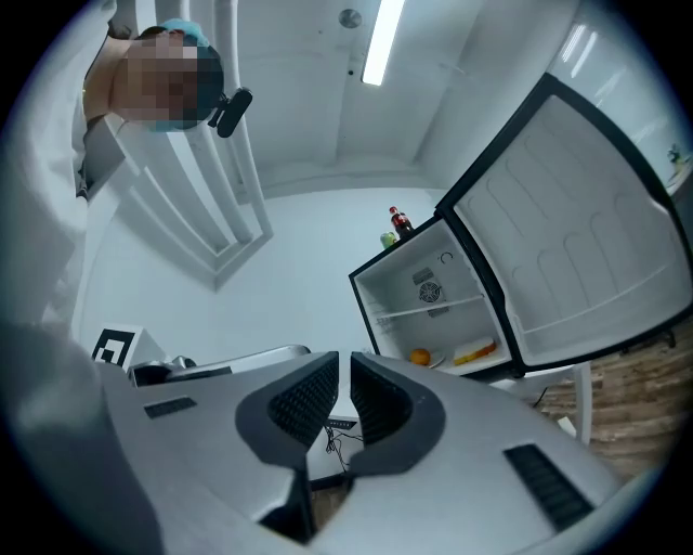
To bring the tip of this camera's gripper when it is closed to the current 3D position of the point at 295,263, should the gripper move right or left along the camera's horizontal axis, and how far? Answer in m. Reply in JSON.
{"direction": "left", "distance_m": 0.404}

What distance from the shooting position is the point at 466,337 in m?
0.499

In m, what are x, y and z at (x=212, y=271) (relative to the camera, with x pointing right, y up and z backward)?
(-1.069, 0.026, -1.073)

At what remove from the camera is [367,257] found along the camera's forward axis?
4.345 feet

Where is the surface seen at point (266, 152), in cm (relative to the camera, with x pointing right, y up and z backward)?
(-101.2, 152.4, -162.7)

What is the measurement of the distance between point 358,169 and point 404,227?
80.34 inches

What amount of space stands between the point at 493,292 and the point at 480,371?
0.709ft

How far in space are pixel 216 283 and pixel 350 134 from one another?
2.320 m

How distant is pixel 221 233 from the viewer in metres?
1.092

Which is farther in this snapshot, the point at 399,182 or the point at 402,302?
the point at 399,182

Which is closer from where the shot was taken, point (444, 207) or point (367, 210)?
point (444, 207)

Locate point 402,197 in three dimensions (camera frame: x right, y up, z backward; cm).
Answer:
(64.3, 91.8, -179.2)

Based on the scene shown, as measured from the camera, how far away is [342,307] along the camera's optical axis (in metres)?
1.110

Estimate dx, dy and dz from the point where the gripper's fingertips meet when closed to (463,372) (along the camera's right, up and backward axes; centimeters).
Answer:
(31.4, -20.6, -23.5)

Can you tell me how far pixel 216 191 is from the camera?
2.524ft

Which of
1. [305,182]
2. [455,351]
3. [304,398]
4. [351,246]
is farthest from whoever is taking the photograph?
[305,182]

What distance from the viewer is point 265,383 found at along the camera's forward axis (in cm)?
6.2

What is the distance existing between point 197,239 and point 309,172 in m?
1.579

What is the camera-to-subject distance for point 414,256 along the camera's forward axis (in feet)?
1.943

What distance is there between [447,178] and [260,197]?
2.565 metres

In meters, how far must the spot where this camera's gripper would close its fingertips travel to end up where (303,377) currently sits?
0.039

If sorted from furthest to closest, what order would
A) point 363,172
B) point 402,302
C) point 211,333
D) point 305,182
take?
point 363,172, point 305,182, point 211,333, point 402,302

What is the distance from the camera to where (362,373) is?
91mm

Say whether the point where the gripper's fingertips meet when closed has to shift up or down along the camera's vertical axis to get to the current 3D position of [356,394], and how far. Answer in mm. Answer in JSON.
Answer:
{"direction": "down", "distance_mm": 27}

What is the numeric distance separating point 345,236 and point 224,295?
1.081 meters

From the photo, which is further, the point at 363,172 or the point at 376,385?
the point at 363,172

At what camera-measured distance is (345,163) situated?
2082mm
